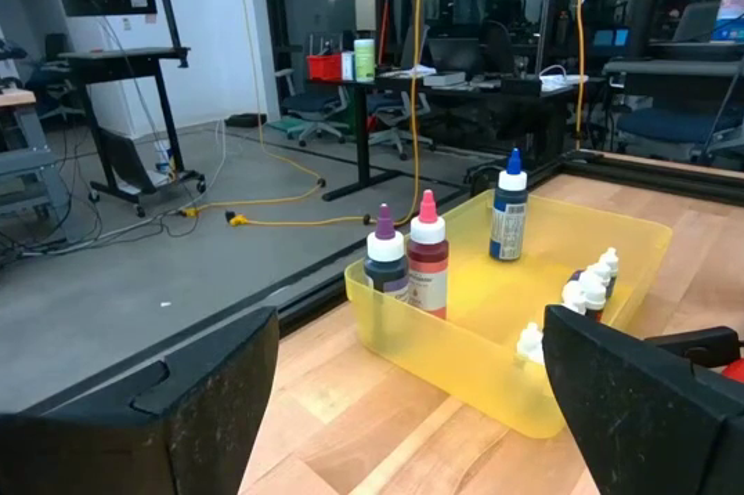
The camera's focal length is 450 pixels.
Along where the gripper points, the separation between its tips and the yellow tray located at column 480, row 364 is 0.153 m.
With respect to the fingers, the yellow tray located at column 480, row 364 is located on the right.
